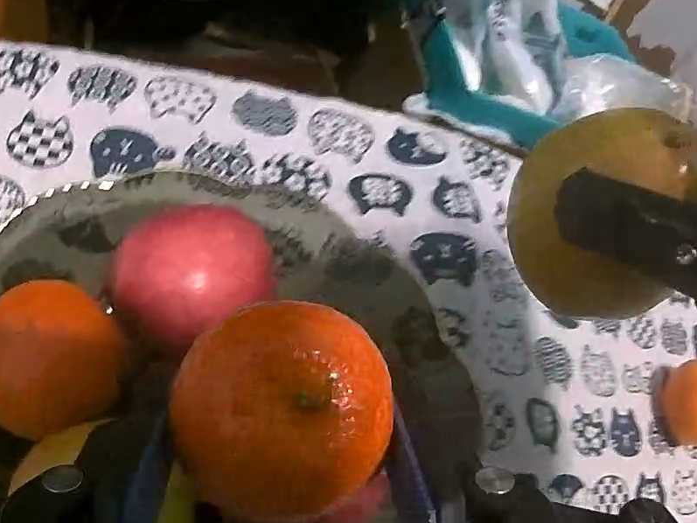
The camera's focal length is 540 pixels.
How wide does the bigger orange at (280, 400) measure? A rough figure will do.
Answer:
about 4 cm
Distance of the bigger orange at (280, 400) from the lens? A rough figure will do.
Answer:
about 9 cm
how far away is the small orange at (47, 357) from the camera in this shot
A rough figure will do.
Answer:
about 18 cm
